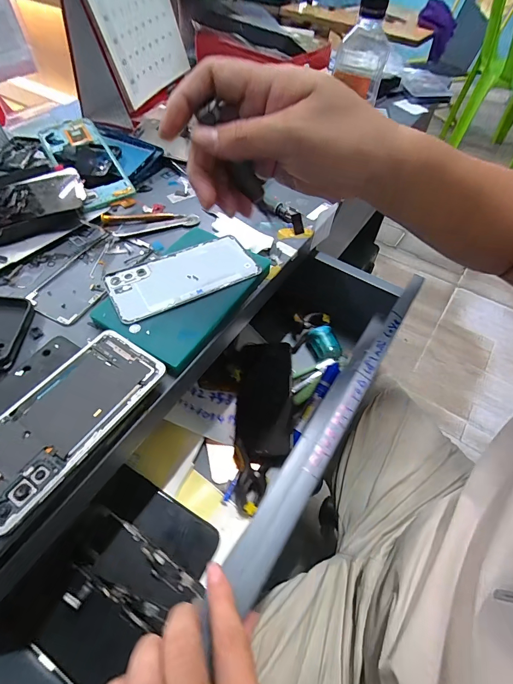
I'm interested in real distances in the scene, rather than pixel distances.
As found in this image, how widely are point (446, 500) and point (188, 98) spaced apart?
1.411 ft

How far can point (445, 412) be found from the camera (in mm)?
1088

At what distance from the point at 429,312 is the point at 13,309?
1.327 meters

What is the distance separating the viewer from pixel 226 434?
0.442 m

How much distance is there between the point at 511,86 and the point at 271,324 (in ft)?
7.533

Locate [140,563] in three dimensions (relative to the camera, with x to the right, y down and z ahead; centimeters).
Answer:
(-11.5, 22.0, 34.0)

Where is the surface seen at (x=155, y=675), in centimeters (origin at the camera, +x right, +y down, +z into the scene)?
(-5.5, 18.2, 18.7)

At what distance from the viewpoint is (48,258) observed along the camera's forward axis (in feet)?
1.284

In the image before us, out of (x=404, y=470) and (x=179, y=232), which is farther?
(x=404, y=470)

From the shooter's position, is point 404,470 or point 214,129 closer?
point 214,129

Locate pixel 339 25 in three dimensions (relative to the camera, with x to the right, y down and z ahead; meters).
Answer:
(0.275, -1.051, 1.138)

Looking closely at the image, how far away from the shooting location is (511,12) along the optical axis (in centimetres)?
157.9

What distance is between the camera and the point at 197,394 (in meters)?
0.471

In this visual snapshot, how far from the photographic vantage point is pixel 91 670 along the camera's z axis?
0.964 feet

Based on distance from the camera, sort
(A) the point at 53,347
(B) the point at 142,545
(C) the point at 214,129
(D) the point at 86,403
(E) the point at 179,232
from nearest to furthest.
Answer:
(C) the point at 214,129
(D) the point at 86,403
(A) the point at 53,347
(B) the point at 142,545
(E) the point at 179,232

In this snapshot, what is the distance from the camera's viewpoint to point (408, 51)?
1.036 meters

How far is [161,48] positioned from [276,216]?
0.418 metres

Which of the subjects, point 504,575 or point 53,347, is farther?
point 53,347

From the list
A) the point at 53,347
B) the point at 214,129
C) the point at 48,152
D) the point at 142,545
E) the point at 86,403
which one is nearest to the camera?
the point at 214,129

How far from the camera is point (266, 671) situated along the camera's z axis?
1.158ft

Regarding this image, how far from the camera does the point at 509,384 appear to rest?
112.8 centimetres

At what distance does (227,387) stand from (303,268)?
0.203 meters

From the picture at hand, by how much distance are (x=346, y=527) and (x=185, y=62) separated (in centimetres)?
86.4
